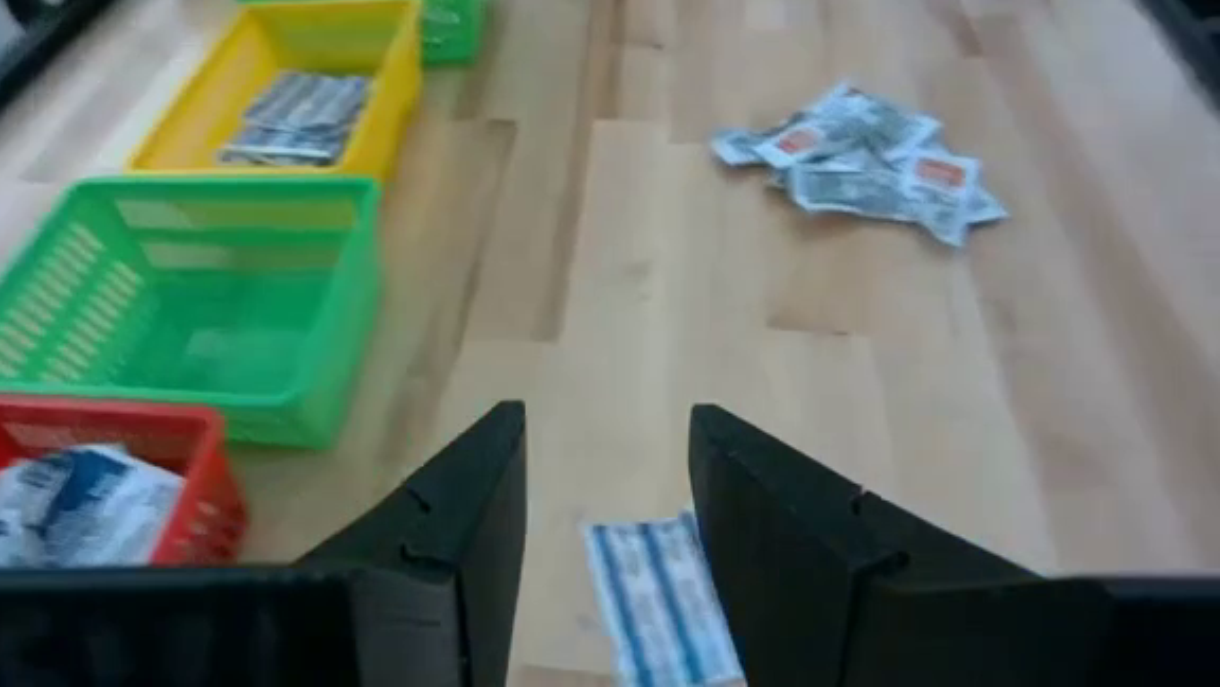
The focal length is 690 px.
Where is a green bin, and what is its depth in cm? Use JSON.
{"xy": [187, 293], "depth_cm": 33.8}
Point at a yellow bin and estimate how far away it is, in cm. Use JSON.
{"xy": [352, 37], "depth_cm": 40.5}
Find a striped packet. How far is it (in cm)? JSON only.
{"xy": [649, 569], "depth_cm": 23.5}
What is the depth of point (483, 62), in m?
0.441
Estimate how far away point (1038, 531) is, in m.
0.230
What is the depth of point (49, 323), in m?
0.294
